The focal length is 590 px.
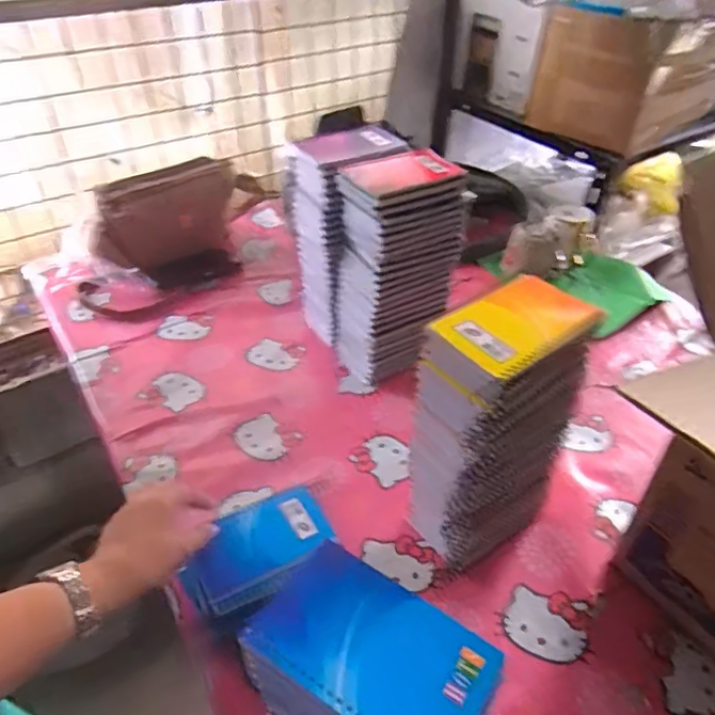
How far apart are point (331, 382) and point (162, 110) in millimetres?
619

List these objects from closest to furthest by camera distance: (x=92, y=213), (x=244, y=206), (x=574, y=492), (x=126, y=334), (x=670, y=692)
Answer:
1. (x=670, y=692)
2. (x=574, y=492)
3. (x=126, y=334)
4. (x=92, y=213)
5. (x=244, y=206)

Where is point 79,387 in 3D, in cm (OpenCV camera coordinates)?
(-38.9, 4.3, 84.0)

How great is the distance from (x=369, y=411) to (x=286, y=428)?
115 mm

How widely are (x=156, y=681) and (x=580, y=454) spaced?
37.74 inches

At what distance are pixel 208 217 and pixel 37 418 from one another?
0.546 meters

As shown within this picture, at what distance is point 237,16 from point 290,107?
0.191 metres

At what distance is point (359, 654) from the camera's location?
13.03 inches

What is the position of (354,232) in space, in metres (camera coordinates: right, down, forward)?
(-0.003, -0.159, 0.756)

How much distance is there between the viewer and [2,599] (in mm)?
436

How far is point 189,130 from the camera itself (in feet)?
3.682

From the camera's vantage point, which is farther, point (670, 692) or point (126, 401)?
point (126, 401)

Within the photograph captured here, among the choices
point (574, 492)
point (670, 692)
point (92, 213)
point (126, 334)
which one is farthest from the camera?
point (92, 213)

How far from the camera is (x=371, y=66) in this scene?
126.5cm

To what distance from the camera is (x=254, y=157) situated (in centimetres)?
121.7

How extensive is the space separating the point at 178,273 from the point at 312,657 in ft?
2.614

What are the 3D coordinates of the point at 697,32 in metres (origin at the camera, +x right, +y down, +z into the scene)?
(0.586, -0.559, 1.021)

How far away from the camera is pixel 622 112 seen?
3.420 ft

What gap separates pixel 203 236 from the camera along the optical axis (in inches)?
42.73

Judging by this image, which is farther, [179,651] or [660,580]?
[179,651]

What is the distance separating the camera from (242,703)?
535 mm

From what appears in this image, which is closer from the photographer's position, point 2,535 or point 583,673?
point 583,673

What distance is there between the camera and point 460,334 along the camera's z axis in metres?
0.478
